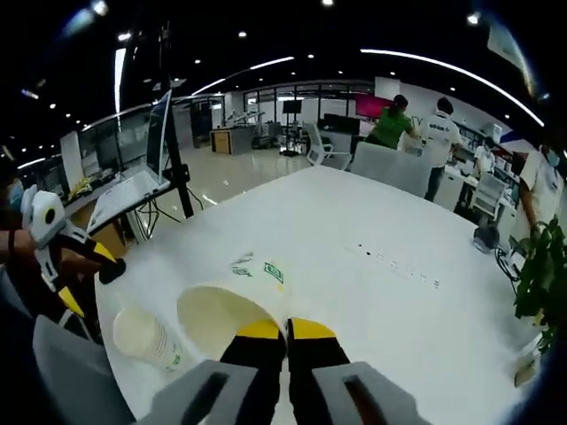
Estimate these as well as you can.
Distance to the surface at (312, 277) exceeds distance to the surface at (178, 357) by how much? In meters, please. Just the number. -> 0.18
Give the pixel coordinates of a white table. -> (354, 292)
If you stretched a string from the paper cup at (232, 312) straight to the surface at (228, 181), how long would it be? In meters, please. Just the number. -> 2.96
